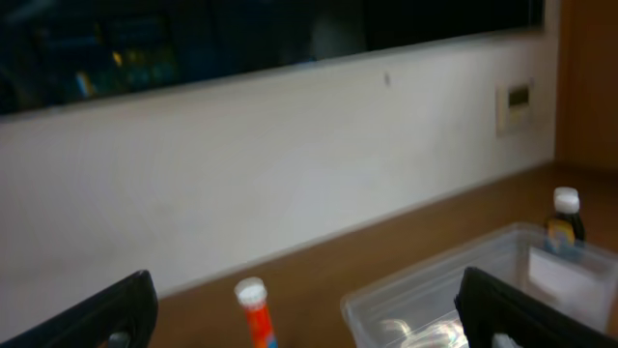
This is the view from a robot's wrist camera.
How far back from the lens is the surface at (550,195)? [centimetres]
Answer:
78.0 cm
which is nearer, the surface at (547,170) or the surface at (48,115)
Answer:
the surface at (48,115)
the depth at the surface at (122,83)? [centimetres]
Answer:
55.6 cm
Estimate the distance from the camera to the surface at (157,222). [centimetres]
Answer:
62.0 cm
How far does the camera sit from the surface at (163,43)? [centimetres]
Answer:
56.7 cm
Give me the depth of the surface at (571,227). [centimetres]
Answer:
51.5 cm
